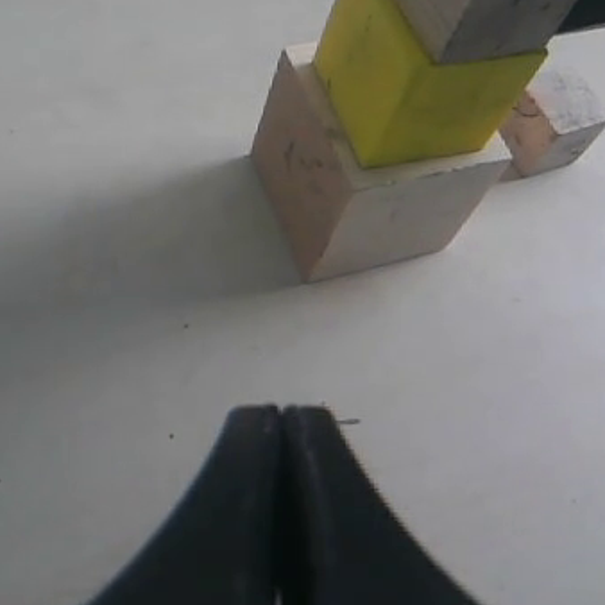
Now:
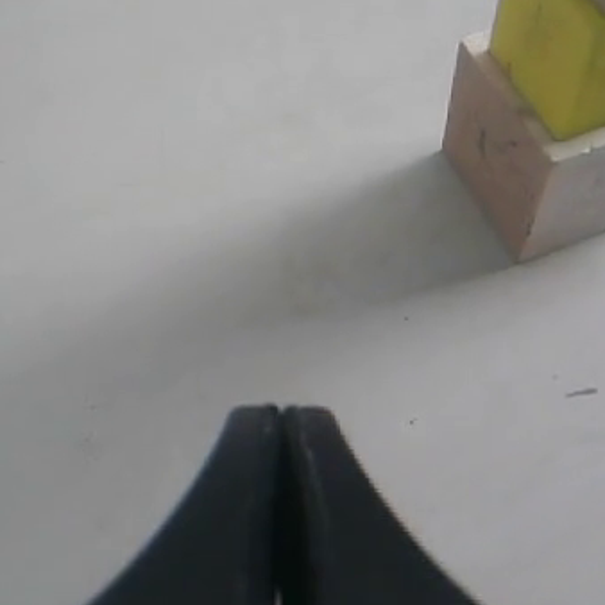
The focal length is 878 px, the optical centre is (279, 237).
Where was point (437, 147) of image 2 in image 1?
[245, 152]
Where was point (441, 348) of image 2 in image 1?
[216, 359]
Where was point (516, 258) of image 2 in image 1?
[305, 278]
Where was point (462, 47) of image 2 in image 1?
[284, 55]
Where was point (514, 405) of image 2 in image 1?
hidden
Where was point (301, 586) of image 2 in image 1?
on the gripper
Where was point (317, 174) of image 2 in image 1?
[117, 157]
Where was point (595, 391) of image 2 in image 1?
[358, 421]
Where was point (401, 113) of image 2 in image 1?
[215, 110]
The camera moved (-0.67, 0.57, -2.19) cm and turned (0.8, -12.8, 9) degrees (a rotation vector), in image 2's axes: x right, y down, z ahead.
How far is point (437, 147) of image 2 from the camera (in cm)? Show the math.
Same point in image 1: (245, 152)
Lens distortion: small
With the camera's turn undone = (245, 152) rotated by (-0.8, 12.8, -9) degrees = (430, 154)
Parallax in x = 430 − 437 = -7 px, too small to triangulate
Depth ≈ 47.2 cm
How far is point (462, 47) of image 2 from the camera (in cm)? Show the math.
Same point in image 1: (284, 55)
Lens distortion: small
With the camera's turn undone = (284, 55) rotated by (-0.8, 12.8, -9) degrees = (454, 50)
Parallax in x = 454 − 462 = -8 px, too small to triangulate
Depth ≈ 40.5 cm
